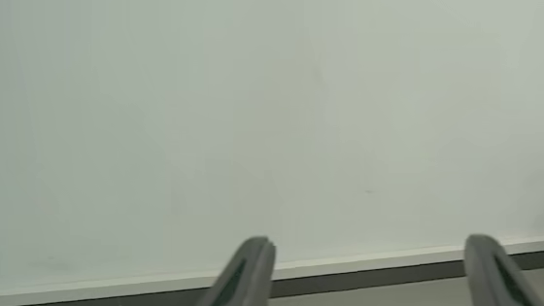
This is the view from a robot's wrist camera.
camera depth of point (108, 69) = 63 centimeters
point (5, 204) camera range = 70 centimeters
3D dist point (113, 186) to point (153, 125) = 11 centimeters
